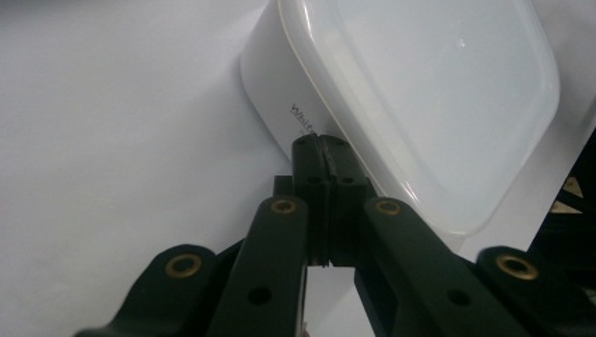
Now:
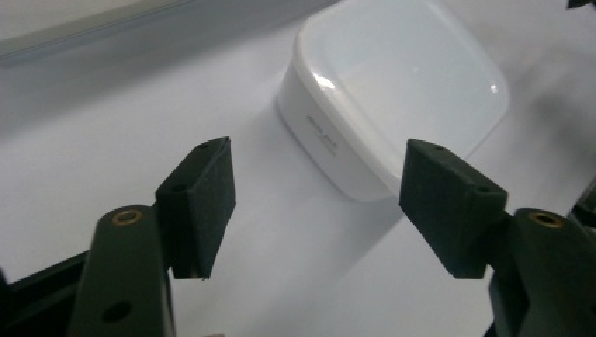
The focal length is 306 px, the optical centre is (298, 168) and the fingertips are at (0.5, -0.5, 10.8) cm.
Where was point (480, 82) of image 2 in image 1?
[530, 74]
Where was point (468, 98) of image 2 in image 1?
[518, 99]
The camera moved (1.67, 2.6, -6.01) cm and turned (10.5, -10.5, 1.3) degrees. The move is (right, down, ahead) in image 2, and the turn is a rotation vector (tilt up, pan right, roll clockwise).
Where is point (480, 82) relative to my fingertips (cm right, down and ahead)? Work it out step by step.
In image 1: (530, 74)
Lens distortion: small
With the camera's turn undone = (530, 74) rotated by (-10.5, 10.5, -1.3) degrees = (618, 115)
Parallax in x = 618 - 480 = 138 px
Pixels from centre = 618 - 298 = 320 px
Depth = (focal length * move right - pixels from centre * move ahead) / parallax = (306 * 1.67 - 320 * (-6.01)) / 138 = (511.02 - (-1923.2)) / 138 = 2434.22 / 138 = 17.6 cm
Right of the camera = (x - centre x) * depth / focal length = (480 - 298) * 17.6 / 306 = 10.5 cm
Down from the camera = (y - centre y) * depth / focal length = (82 - 168) * 17.6 / 306 = -4.9 cm
Offset = (right, down, depth) - fingertips = (10.5, -4.9, 17.6) - (0.5, -0.5, 10.8) = (10.0, -4.4, 6.8) cm
Would the fingertips close on that exact spot? no
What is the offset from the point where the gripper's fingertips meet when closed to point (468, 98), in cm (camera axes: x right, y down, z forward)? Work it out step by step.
In image 1: (518, 99)
Lens distortion: small
With the camera's turn undone = (518, 99) rotated by (-10.5, 10.5, -1.3) degrees = (607, 143)
Parallax in x = 607 - 468 = 139 px
Pixels from centre = 607 - 298 = 309 px
Depth = (focal length * move right - pixels from centre * move ahead) / parallax = (306 * 1.67 - 309 * (-6.01)) / 139 = (511.02 - (-1857.09)) / 139 = 2368.11 / 139 = 17.0 cm
Right of the camera = (x - centre x) * depth / focal length = (468 - 298) * 17.0 / 306 = 9.4 cm
Down from the camera = (y - centre y) * depth / focal length = (98 - 168) * 17.0 / 306 = -3.9 cm
Offset = (right, down, depth) - fingertips = (9.4, -3.9, 17.0) - (0.5, -0.5, 10.8) = (8.9, -3.4, 6.2) cm
Would the fingertips close on that exact spot? no
